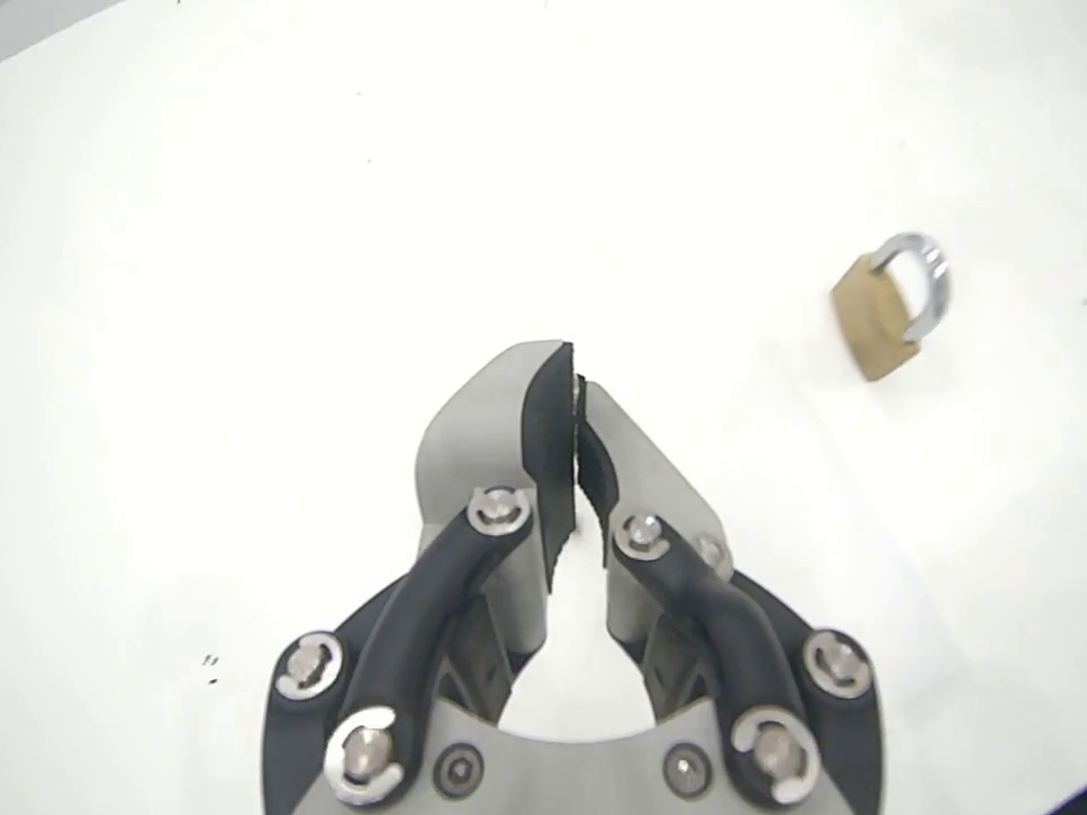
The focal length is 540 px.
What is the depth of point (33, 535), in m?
0.22
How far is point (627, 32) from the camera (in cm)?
29.1
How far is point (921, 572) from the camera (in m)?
0.21
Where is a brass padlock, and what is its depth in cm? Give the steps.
Position in the image: (882, 335)
Opposite edges: (866, 254), (920, 340)
Apparent size = sqrt((920 - 866)^2 + (340 - 254)^2) = 102 px
True size ≈ 4.0 cm
Distance = focal length * true size / apparent size = 540 * 4.0 / 102 = 21.2 cm
